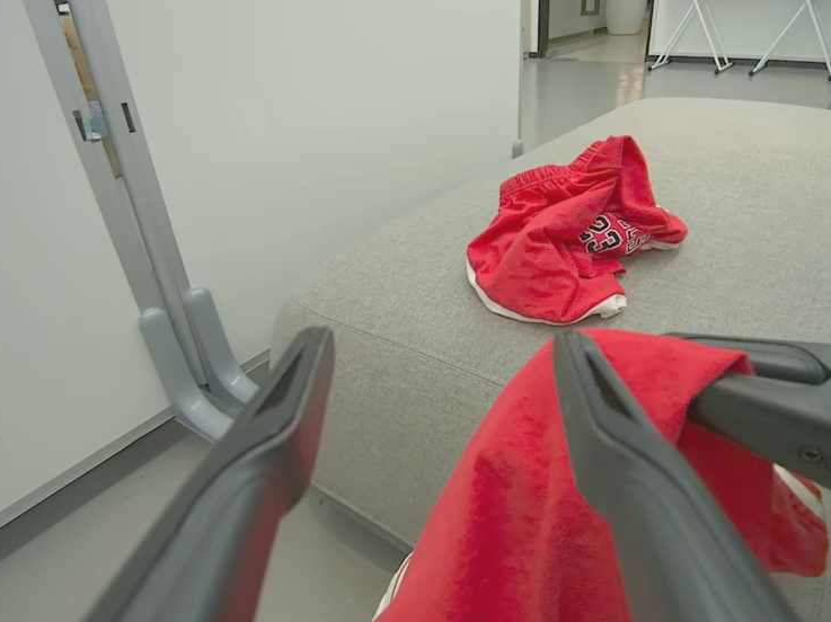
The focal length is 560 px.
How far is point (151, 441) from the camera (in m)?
0.86
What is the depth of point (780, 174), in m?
0.70
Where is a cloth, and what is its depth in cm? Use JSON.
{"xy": [578, 213], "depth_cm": 46.3}
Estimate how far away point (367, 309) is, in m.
0.52
